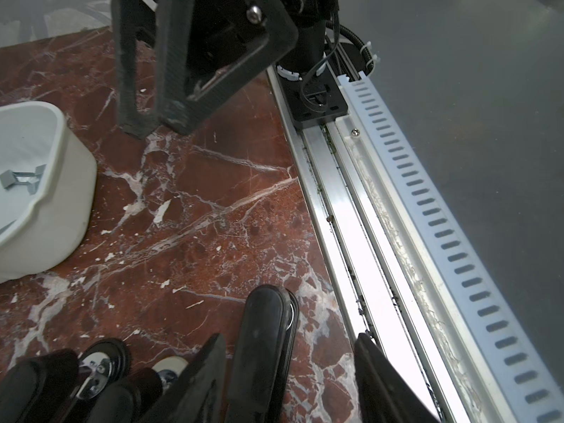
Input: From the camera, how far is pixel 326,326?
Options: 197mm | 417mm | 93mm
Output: 197mm
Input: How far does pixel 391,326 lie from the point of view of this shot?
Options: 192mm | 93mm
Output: 192mm
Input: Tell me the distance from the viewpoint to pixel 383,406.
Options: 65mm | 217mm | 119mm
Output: 65mm
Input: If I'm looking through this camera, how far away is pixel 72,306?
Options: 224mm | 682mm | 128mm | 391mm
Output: 224mm
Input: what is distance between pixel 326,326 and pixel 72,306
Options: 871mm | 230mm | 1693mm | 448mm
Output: 230mm
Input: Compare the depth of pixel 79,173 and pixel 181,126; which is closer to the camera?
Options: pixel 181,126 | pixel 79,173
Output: pixel 181,126
